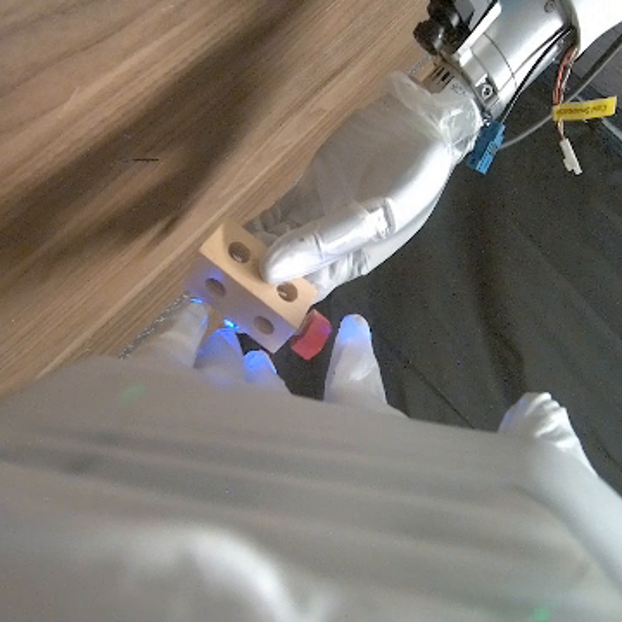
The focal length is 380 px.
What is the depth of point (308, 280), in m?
0.226
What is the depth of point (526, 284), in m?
0.831
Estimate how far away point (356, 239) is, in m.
0.219
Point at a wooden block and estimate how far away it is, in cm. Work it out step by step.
Location: (261, 304)
Edge pixels: (201, 248), (301, 325)
Size in pixels = sqrt((301 - 201)^2 + (325 - 248)^2) = 126 px
Physical size: about 6.5 cm
Depth = focal length * physical size / size in pixels = 380 * 6.5 / 126 = 19.6 cm
